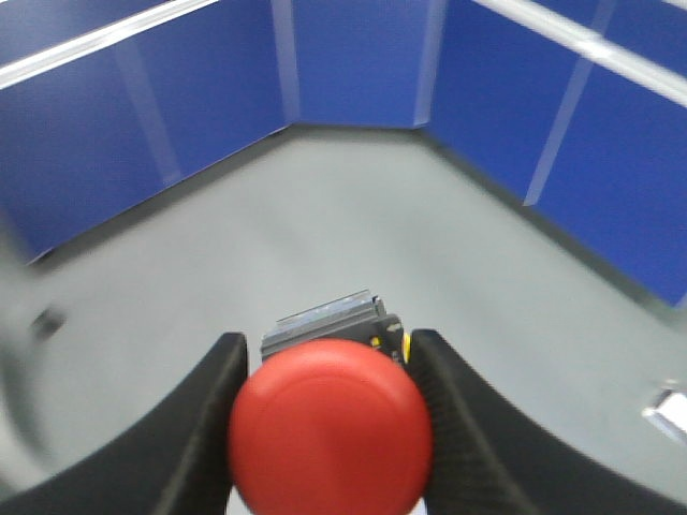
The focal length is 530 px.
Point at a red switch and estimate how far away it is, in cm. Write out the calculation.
Position in the image: (331, 424)
Edge pixels: (230, 426), (430, 426)
Span in the image = 430 - 230 = 200 px
True span ≈ 3.4 cm
Distance from the camera = focal length * true span / span in the image = 530 * 3.4 / 200 = 9.0 cm
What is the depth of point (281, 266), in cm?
136.1
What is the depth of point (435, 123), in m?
1.696
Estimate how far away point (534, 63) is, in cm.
132.6
